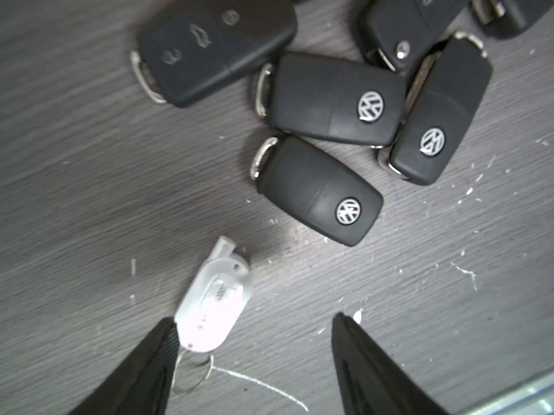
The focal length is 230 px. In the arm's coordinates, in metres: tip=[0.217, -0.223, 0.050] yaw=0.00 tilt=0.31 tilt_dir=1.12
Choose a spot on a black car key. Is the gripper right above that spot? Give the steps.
Black car key: at (302, 179)
Going straight down, the gripper lands at: (244, 292)
Offset right in the picture ≈ 0.028 m
Offset up in the picture ≈ 0.056 m
Picture right, in the arm's axes = (cos(yaw), sin(yaw)) = (cos(0.00), sin(0.00)) = (1.000, 0.000)
Picture up, in the arm's axes = (-sin(yaw), cos(yaw)) = (0.000, 1.000)
Move = offset right * picture right + offset up * picture up = 0.028 * (1.000, 0.000) + 0.056 * (0.000, 1.000) = (0.028, 0.056) m
Goal = tip + move = (0.217, -0.223) + (0.028, 0.056) = (0.245, -0.167) m
Distance to move = sqrt(0.028^2 + 0.056^2) = 0.063 m
Lined up (within 0.02 m)? 0.063 >= 0.02, so no
